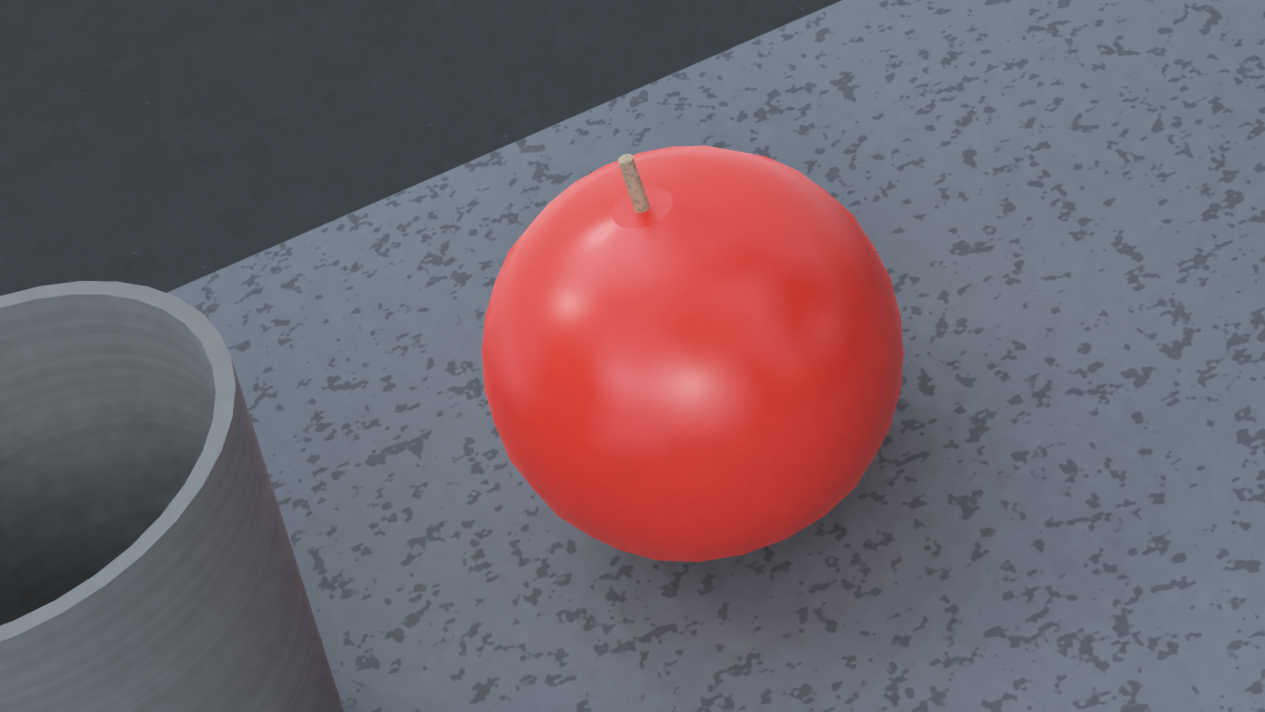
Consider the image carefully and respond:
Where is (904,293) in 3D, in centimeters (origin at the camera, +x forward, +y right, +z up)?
(48.0, 5.0, 1.2)

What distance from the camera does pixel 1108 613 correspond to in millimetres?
411

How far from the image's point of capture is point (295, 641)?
0.390 metres

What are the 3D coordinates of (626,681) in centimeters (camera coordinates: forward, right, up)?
(42.8, -0.1, -5.4)

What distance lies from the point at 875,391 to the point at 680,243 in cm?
4.0

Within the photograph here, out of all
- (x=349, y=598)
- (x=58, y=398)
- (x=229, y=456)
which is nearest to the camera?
(x=229, y=456)

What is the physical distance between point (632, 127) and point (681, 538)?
0.147 m

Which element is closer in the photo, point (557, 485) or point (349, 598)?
point (557, 485)

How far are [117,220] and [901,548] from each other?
1.879 metres

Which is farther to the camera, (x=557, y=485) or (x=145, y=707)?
(x=557, y=485)

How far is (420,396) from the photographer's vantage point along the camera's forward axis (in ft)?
1.625

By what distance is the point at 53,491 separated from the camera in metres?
0.416

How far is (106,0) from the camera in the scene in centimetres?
252.0

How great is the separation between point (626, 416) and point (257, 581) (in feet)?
0.212

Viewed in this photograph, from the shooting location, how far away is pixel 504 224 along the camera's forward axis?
0.527 meters

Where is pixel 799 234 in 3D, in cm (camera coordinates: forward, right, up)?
(41.0, 2.6, 1.9)

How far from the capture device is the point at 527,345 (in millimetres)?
411

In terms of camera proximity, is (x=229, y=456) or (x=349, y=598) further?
(x=349, y=598)

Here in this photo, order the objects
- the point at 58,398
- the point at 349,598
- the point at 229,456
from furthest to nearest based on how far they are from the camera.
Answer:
the point at 349,598, the point at 58,398, the point at 229,456

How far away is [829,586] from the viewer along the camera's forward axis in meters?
0.431

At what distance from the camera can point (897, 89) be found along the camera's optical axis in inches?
20.68

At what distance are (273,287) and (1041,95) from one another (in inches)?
6.34

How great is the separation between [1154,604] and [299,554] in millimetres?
156
